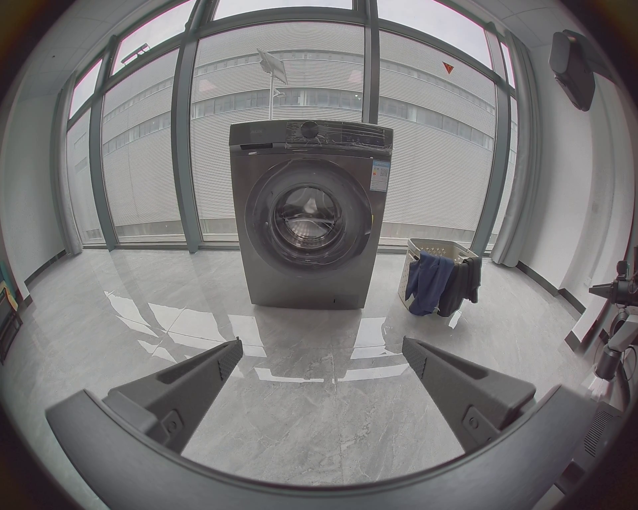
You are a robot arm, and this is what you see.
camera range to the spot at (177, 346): 580 millimetres
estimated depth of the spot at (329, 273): 755 millimetres
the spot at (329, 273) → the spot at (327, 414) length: 539 millimetres
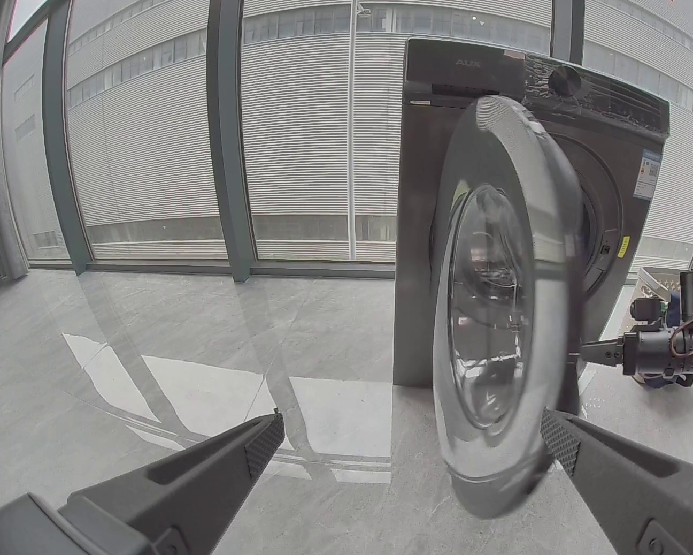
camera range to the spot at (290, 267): 1444 millimetres
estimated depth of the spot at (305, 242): 1434 millimetres
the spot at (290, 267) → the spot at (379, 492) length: 1120 millimetres
